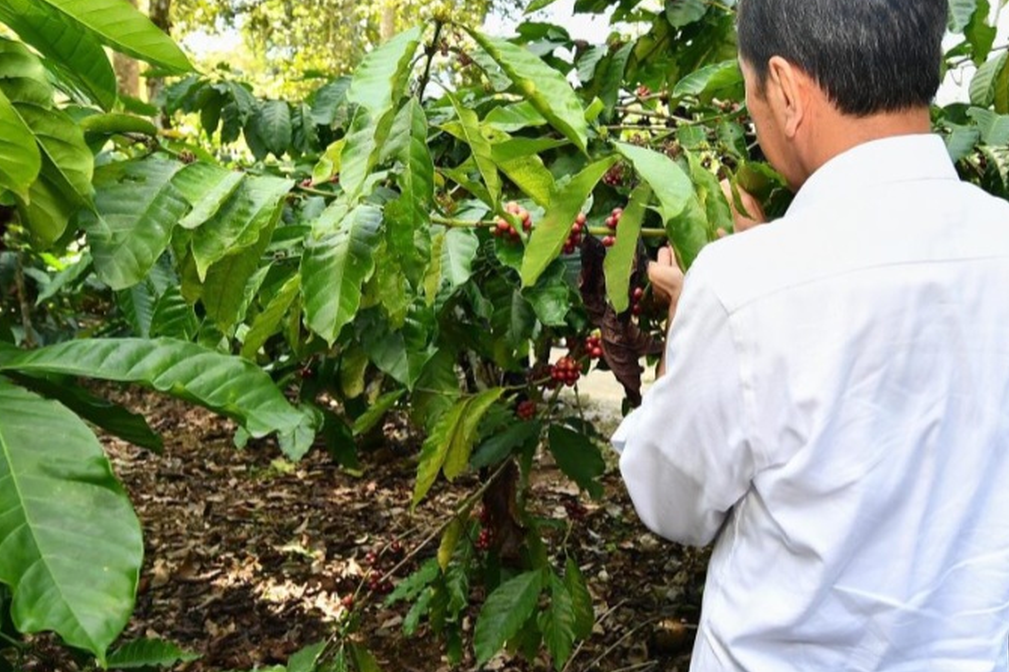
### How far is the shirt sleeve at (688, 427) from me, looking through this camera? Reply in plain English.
Along the camera's viewing axis, the shirt sleeve at (688, 427) is 964 millimetres out.

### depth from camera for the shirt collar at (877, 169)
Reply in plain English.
The distance from the camera to the shirt collar at (877, 169) is 952 millimetres.

